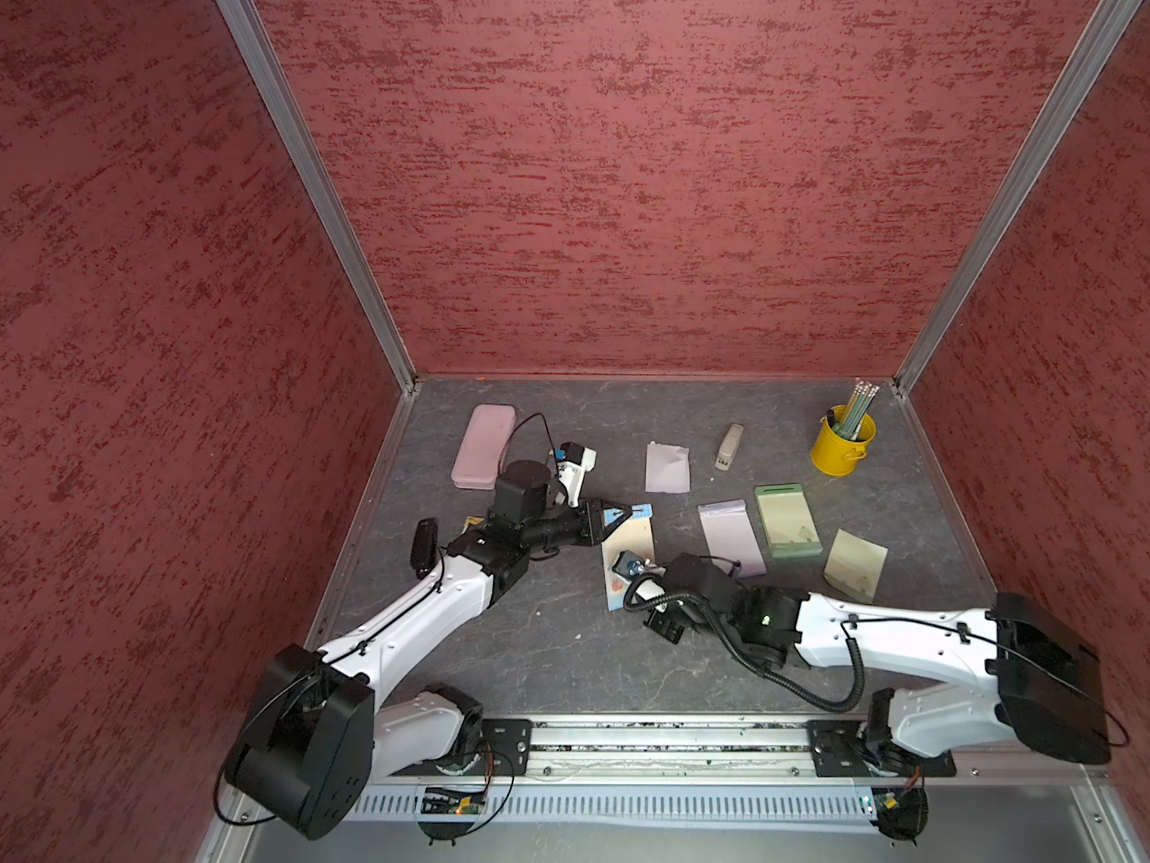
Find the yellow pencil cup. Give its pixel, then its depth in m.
(834, 454), 1.018 m
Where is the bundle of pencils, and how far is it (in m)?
(862, 394), 0.979 m
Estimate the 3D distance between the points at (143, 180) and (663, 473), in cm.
86.1
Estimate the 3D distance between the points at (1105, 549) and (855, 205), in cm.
66.5
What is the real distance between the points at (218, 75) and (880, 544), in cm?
126.0
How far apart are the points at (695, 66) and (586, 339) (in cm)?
56.8
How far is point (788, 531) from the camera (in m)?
0.974
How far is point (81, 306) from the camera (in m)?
0.529
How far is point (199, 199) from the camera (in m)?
0.667
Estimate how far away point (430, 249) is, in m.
1.008
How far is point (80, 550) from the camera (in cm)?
52.8
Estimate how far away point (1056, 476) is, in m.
0.833
